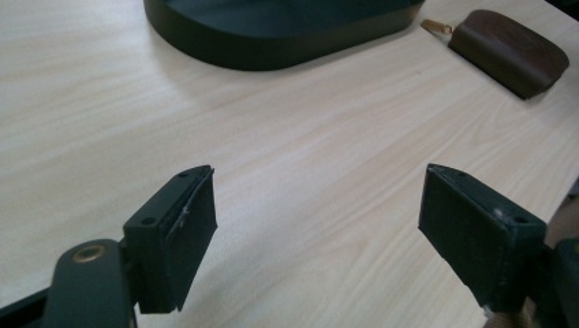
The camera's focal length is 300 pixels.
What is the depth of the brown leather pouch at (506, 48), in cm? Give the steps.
Real size ≈ 9.9 cm
Edges: (465, 20), (554, 82)
Apparent size = sqrt((554 - 465)^2 + (82 - 20)^2) = 108 px
Depth = focal length * real size / apparent size = 300 * 9.9 / 108 = 27.5 cm
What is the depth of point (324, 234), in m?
0.162
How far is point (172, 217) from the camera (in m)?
0.071
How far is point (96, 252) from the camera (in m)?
0.064
